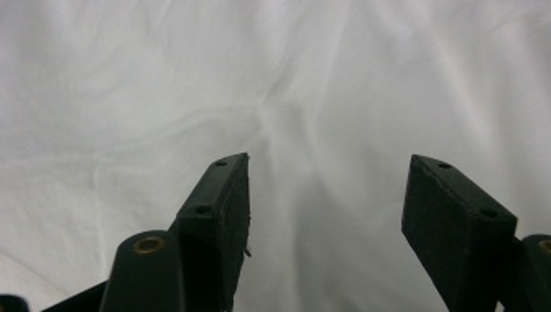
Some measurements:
Which lies at the greater depth: the surface at (x=387, y=22) or the surface at (x=134, y=260)? -> surface at (x=387, y=22)
Which lies at the greater depth: the surface at (x=12, y=4) or the wrinkled garment at (x=298, y=69)? -> surface at (x=12, y=4)
Could you estimate how far the surface at (x=543, y=48) is from the camera? Give it in centimeters. -> 20.6
What's the distance from my viewpoint to the surface at (x=236, y=73)? Give it in centimeters. -> 21.7
How far does the surface at (x=285, y=7) lie from the point of view of this shot? Give it in centimeters. -> 23.7
Find the depth of the surface at (x=231, y=107). Give it in centimeters. -> 20.8
